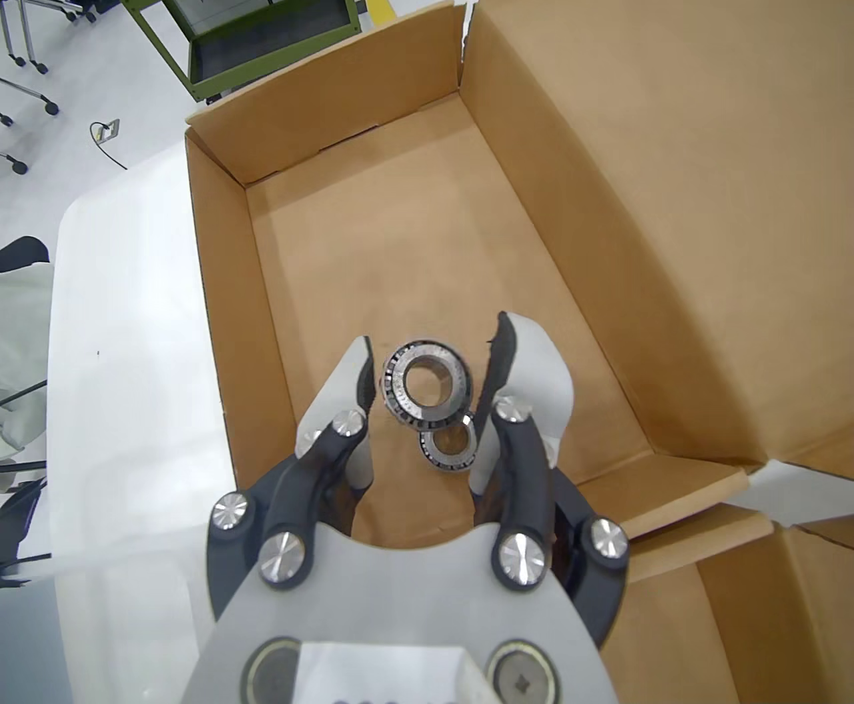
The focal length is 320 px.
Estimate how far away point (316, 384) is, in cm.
21.2
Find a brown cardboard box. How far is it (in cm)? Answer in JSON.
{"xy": [630, 177], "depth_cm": 14.0}
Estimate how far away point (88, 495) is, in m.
0.226
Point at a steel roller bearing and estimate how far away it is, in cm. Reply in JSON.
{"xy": [431, 355], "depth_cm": 12.1}
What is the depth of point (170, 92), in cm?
119.0
